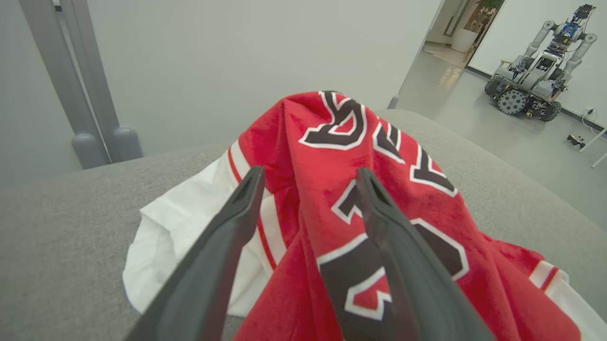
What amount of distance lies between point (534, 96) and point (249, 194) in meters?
2.884

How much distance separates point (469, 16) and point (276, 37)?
437.1cm

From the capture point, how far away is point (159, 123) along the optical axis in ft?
1.592

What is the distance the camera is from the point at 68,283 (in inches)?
5.26

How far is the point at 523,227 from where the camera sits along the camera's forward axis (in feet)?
0.897

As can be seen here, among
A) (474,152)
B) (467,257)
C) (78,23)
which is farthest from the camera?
(474,152)

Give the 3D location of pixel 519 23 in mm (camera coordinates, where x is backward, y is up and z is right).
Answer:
(-2555, 1643, 2533)

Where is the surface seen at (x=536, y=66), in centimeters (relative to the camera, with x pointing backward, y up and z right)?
(-200.5, 88.8, 212.8)

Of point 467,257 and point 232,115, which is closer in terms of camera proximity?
point 467,257

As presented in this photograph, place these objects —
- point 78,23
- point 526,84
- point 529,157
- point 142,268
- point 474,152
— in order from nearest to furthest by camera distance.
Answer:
point 142,268 → point 78,23 → point 474,152 → point 529,157 → point 526,84

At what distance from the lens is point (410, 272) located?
0.064 m

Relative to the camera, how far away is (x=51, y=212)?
169 mm

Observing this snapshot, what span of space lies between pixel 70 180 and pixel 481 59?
404.3 centimetres

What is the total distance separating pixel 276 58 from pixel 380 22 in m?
0.350

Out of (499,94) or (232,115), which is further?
(499,94)

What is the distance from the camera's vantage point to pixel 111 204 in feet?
0.607

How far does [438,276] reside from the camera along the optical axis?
61 mm

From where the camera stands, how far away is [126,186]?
205mm

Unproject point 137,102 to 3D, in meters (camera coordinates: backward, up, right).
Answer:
(-0.435, 0.118, -0.319)

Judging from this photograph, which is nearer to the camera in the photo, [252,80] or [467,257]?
[467,257]

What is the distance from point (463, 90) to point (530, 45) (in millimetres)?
661

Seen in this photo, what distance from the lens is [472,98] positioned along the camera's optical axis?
224.6 cm

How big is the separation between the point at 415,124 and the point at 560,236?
0.270 meters
